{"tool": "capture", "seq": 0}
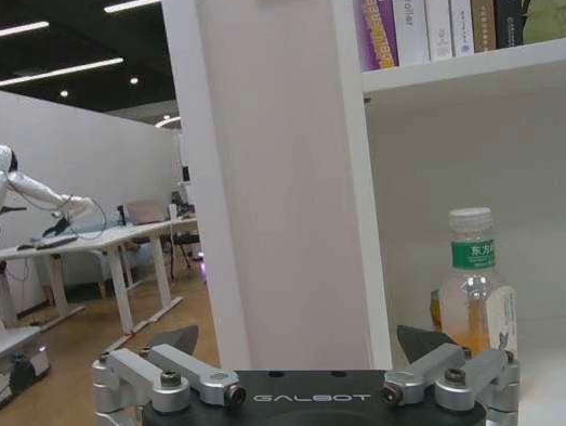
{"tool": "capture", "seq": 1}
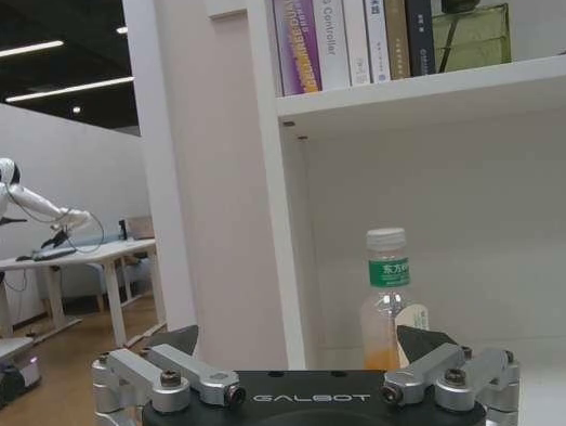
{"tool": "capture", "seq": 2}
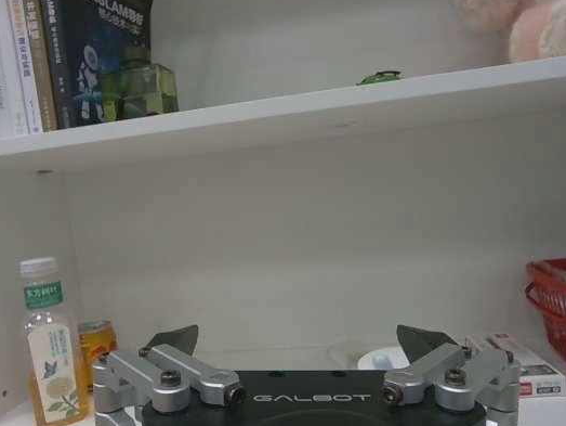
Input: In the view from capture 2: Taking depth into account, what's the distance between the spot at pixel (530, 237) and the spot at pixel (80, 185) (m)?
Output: 0.71 metres.
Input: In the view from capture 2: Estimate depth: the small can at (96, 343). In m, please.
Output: 0.58 metres.
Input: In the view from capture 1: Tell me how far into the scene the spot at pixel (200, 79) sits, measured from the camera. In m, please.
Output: 0.69 metres.
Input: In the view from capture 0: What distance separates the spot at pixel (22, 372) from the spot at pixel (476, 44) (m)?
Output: 2.71 metres.
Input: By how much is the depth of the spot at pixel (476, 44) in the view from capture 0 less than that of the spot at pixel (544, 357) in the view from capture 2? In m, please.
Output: 0.13 metres.
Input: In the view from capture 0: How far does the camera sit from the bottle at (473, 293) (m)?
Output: 0.41 metres.
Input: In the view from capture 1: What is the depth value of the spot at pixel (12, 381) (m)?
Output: 2.31 metres.
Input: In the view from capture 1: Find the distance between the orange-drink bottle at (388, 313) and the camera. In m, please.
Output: 0.42 metres.
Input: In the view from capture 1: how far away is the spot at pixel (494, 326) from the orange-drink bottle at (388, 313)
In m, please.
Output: 0.30 metres.
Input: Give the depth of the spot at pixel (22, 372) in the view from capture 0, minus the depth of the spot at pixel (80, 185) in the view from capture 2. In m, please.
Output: 1.58 metres.
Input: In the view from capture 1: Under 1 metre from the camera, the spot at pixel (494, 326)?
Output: Yes.
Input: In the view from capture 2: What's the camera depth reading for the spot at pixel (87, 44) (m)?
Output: 0.55 metres.
